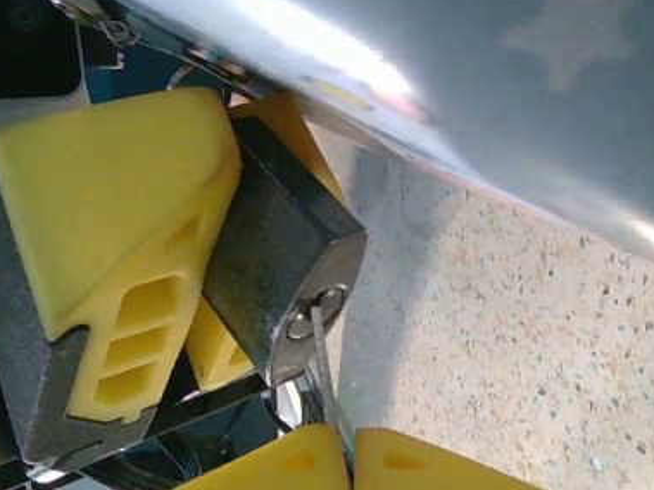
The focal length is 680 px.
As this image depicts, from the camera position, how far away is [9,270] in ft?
0.338

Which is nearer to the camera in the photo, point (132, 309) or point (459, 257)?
point (132, 309)

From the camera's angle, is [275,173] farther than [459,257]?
No

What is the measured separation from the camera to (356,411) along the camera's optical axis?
44.1 cm

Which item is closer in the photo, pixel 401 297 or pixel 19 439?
pixel 19 439

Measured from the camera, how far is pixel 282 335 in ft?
0.332

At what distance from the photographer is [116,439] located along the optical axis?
131 millimetres

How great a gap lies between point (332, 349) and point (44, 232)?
0.414 metres

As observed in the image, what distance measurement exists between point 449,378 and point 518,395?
6.0 cm

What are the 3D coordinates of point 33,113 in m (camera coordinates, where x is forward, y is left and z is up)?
(0.167, 0.073, 0.033)

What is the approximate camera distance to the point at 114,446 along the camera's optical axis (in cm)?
13.3

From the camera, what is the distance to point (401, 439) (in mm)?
86

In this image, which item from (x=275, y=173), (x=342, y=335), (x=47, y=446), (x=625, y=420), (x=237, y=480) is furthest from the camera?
(x=342, y=335)

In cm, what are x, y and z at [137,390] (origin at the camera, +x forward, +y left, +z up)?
(12.2, 3.4, -2.6)

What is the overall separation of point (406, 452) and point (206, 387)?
0.064m

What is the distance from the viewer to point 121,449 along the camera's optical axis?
0.447 feet

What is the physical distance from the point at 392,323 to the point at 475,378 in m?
0.099

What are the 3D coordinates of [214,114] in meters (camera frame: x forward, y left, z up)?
(0.097, 0.016, 0.019)

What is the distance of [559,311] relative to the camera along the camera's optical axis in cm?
19.3

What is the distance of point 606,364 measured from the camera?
17.3 centimetres

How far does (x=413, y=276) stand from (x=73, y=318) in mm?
231

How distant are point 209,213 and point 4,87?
9.4 centimetres

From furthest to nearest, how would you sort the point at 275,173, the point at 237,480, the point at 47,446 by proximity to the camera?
the point at 47,446 → the point at 275,173 → the point at 237,480
